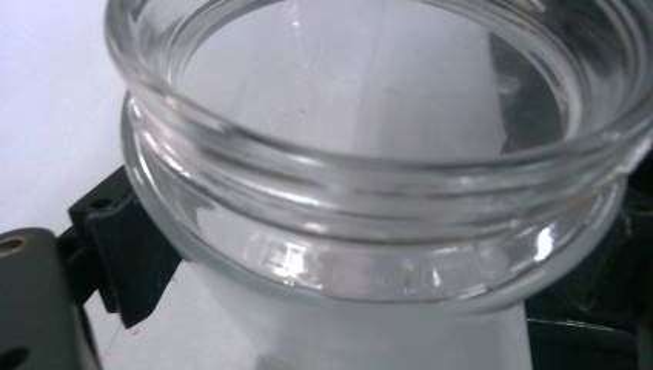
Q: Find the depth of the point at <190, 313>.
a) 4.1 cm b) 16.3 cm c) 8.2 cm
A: b
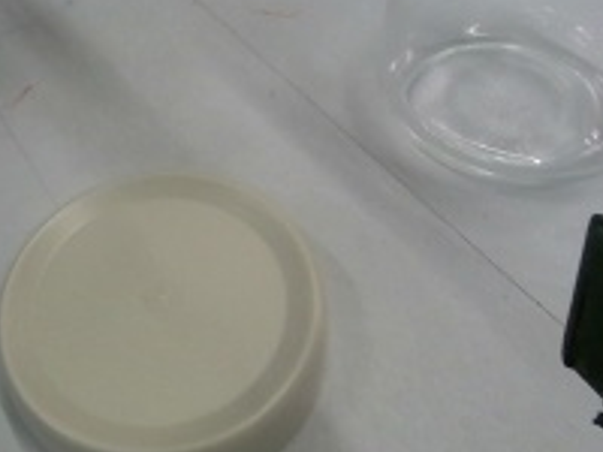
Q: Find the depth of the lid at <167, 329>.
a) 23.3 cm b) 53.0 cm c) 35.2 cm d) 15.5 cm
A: d
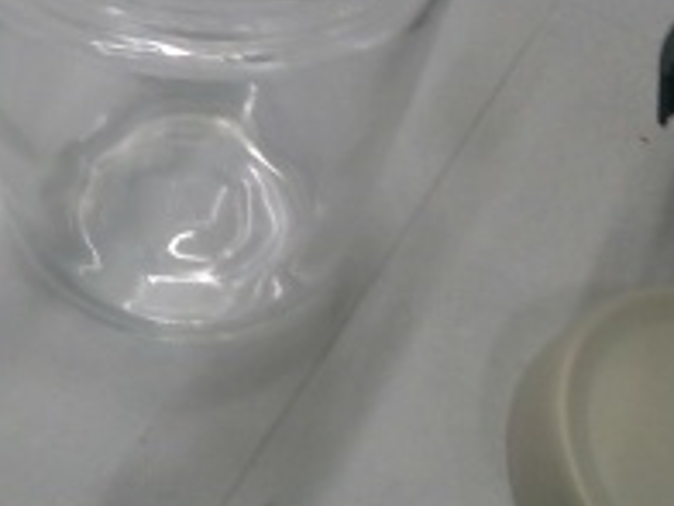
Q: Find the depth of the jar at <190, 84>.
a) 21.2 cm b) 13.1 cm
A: a
